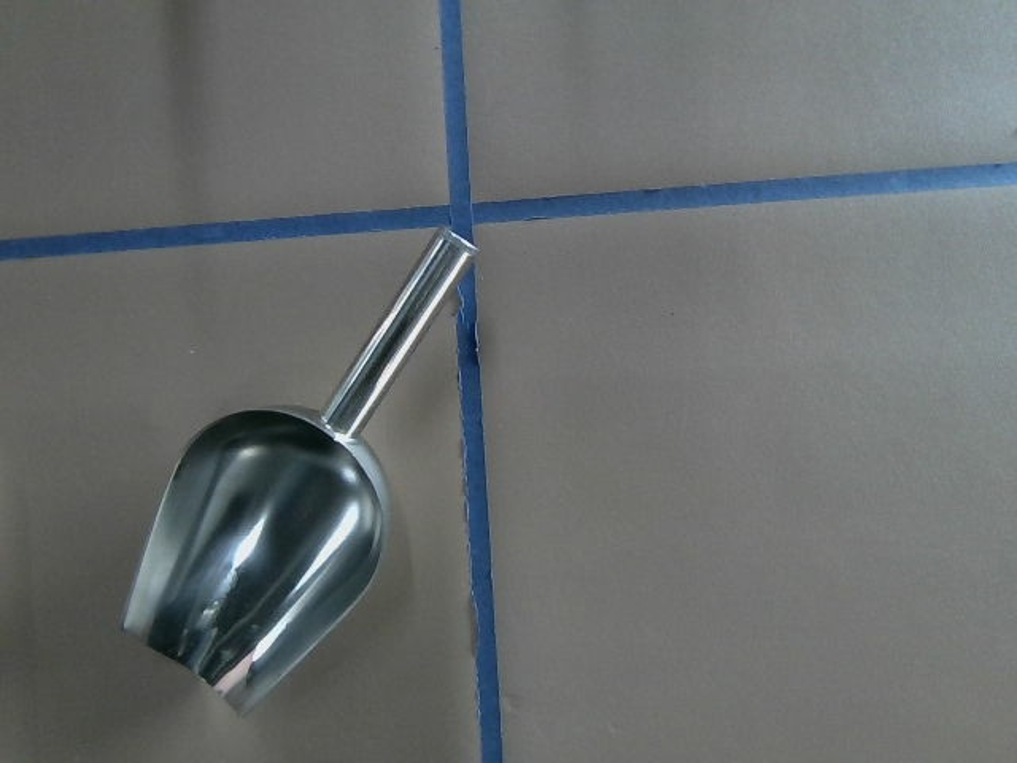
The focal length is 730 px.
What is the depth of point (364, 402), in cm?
30.4
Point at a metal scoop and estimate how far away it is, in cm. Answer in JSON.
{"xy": [266, 539], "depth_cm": 31.6}
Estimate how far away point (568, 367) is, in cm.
34.5
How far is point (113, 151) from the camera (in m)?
0.358
